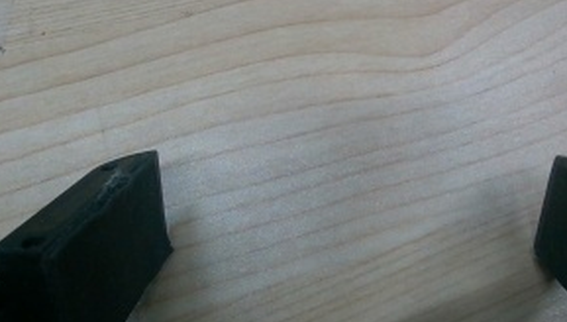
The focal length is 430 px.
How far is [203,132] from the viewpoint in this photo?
0.114 meters

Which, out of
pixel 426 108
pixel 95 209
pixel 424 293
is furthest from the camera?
pixel 426 108

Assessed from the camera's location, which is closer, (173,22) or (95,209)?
(95,209)

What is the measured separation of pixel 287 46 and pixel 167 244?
0.065 meters

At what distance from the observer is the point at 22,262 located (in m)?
0.060

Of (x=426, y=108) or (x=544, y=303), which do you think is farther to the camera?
(x=426, y=108)

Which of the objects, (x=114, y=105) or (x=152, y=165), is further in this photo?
(x=114, y=105)

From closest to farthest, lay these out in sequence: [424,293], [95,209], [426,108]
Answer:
[95,209]
[424,293]
[426,108]

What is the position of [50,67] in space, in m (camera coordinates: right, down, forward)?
(-0.066, -0.027, 0.126)

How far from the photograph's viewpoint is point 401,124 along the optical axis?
0.112 metres

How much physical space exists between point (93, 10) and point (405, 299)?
0.400 feet

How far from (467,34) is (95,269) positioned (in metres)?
0.115

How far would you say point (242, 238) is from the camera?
10.1 cm

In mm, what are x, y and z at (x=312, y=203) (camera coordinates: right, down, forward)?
(7, 10, 103)

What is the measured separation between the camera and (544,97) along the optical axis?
0.113m

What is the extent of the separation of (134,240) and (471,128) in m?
0.086

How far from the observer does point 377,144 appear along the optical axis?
0.359 feet

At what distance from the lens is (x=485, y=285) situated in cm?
9.2

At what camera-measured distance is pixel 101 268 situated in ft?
0.231

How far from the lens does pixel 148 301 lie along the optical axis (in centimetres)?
9.6

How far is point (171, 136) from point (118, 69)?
2.8cm

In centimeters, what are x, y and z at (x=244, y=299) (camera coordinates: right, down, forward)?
(-0.8, 3.1, 9.5)
